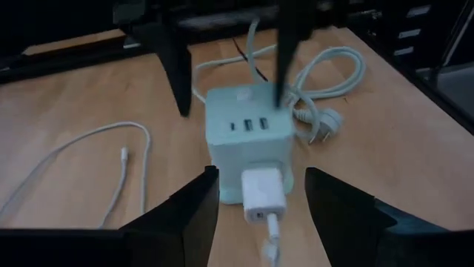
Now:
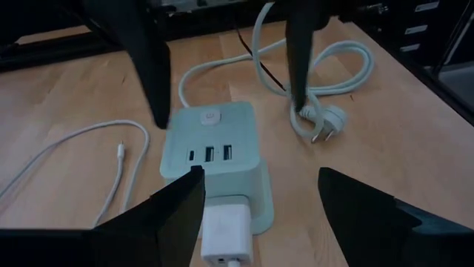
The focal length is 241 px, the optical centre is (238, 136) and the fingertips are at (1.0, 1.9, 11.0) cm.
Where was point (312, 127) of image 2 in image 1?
[308, 129]
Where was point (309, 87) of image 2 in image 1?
[303, 91]
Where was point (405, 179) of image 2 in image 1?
[397, 179]
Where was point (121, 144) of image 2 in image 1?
[124, 147]
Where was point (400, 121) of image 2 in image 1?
[392, 123]
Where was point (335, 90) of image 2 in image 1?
[329, 94]
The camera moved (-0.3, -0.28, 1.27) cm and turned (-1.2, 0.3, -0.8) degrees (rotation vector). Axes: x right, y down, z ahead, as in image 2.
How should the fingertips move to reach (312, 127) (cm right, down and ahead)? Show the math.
Match in image 1: (308, 129)
Lens distortion: small
Corrected for the turn = (308, 129) rotated by (1.2, -0.3, 0.8) degrees = (307, 125)
Shift in x = 307 - 312 = -5 px, too small to triangulate
Depth ≈ 27.7 cm
Right of the camera = (x - centre x) · depth / focal length = (312 - 238) · 27.7 / 241 = 8.5 cm
Down from the camera = (y - centre y) · depth / focal length = (127 - 136) · 27.7 / 241 = -1.0 cm
From the fingertips = (right, down, depth) - fingertips = (8.5, -1.0, 27.7) - (1.0, 1.9, 11.0) = (7.5, -2.9, 16.7) cm
Is that point where the fingertips would close? no
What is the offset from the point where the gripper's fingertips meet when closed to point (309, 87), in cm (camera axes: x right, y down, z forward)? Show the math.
Match in image 1: (303, 91)
Lens distortion: small
Corrected for the turn = (303, 91) rotated by (1.2, -0.3, 0.8) degrees = (303, 87)
Shift in x = 303 - 309 = -6 px, too small to triangulate
Depth ≈ 31.3 cm
Right of the camera = (x - centre x) · depth / focal length = (309 - 238) · 31.3 / 241 = 9.2 cm
Down from the camera = (y - centre y) · depth / focal length = (87 - 136) · 31.3 / 241 = -6.4 cm
From the fingertips = (right, down, depth) - fingertips = (9.2, -6.4, 31.3) - (1.0, 1.9, 11.0) = (8.2, -8.3, 20.3) cm
Is that point where the fingertips would close? no
